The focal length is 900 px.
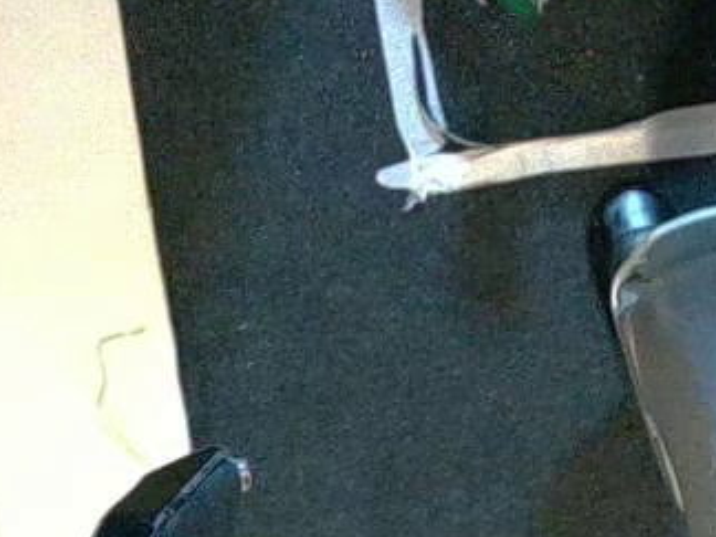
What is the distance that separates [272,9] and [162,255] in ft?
0.599

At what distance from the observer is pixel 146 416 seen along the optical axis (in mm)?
665

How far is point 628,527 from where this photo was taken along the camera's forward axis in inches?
23.50

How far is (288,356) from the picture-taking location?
63.3cm

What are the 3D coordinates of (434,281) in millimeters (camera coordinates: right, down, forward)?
(52, 10, 608)

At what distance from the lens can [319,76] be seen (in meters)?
0.614

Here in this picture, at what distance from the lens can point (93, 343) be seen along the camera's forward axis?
668 mm

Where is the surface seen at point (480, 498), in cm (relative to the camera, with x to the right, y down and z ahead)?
(8.6, 16.2, 61.5)

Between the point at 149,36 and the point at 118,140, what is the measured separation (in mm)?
73

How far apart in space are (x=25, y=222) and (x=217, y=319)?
0.156m

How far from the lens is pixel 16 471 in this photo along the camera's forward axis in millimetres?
691

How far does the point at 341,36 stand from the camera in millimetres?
610

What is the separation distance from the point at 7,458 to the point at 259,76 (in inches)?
13.46

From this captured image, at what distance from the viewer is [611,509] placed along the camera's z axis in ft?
1.964

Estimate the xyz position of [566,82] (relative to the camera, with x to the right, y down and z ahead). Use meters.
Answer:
(0.135, -0.119, 0.585)

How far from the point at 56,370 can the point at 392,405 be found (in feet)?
0.821

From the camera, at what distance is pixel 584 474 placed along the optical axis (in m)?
0.600

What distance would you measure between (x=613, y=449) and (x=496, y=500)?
0.089 metres
